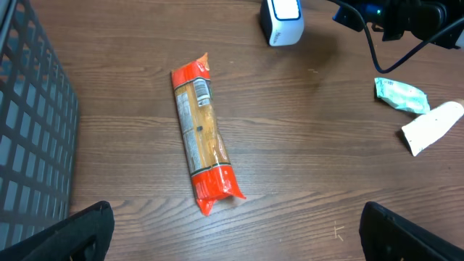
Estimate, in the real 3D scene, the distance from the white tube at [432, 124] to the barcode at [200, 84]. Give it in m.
That's roughly 0.554 m.
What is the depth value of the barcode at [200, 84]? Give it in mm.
About 456 mm.
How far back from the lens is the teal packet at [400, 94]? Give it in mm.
It's 584 mm away.
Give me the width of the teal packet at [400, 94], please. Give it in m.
Best guess: 0.068 m.
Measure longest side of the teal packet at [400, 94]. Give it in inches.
I'd put the teal packet at [400, 94] at 5.0 in.
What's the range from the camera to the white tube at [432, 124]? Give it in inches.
That's 21.9 in.
